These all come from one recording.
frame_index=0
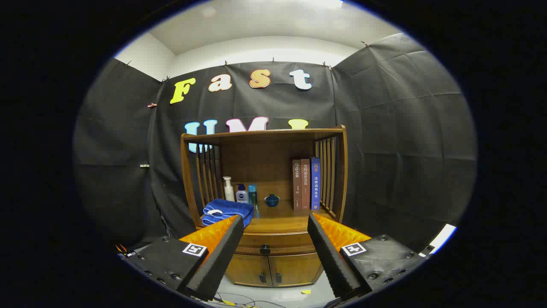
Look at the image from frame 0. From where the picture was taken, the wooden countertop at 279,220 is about 20.3 inches away.
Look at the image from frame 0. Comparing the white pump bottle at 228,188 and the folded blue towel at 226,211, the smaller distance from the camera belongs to the folded blue towel.
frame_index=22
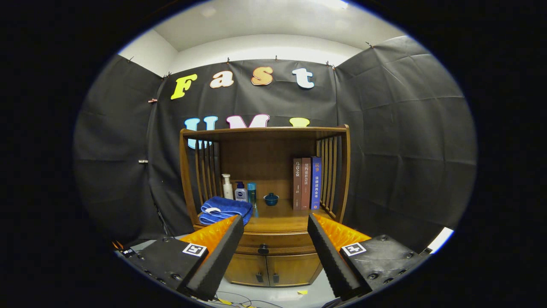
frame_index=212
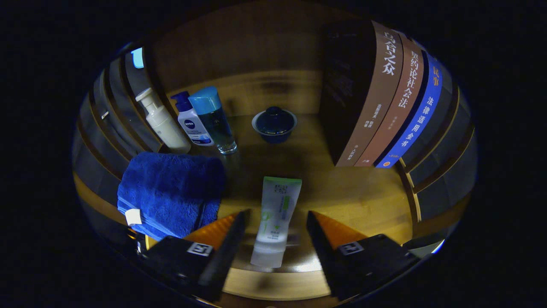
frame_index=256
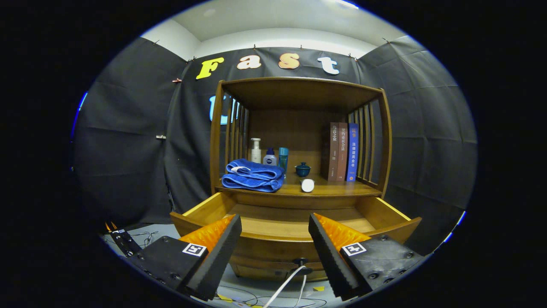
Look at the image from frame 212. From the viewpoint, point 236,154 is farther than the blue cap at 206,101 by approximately 4.1 inches.
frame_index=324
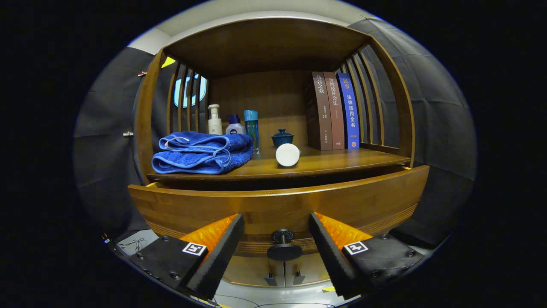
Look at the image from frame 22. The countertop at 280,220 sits 19.8 inches from the camera.
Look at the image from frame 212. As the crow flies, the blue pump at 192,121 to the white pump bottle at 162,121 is 2.4 inches.
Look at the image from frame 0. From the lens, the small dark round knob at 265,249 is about 15.7 inches away.
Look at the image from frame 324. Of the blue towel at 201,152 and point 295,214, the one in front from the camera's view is point 295,214.
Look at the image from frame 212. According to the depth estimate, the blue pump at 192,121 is 7.9 inches from the camera.
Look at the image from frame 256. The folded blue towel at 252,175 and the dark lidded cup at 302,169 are 10.2 inches apart.
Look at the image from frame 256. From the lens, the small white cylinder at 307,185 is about 15.3 inches away.
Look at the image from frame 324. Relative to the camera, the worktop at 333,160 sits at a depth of 9.4 inches.
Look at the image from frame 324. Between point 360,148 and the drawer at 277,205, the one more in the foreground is the drawer at 277,205.
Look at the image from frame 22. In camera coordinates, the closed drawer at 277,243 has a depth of 15.9 inches.
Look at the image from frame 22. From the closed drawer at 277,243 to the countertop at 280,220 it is 4.5 inches.
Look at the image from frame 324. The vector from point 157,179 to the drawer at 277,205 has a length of 9.3 inches.
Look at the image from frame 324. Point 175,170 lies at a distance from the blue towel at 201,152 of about 2.5 inches.
